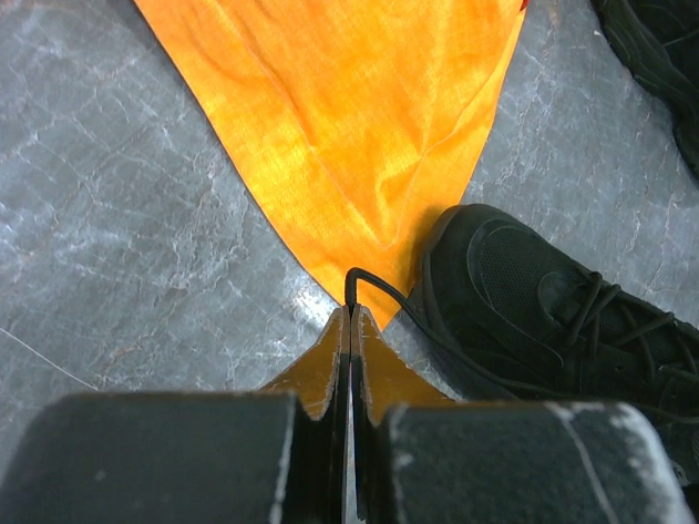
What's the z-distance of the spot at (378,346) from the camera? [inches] 4.2
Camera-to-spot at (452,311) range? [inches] 9.7
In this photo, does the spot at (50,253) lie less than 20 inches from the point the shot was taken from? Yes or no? Yes.
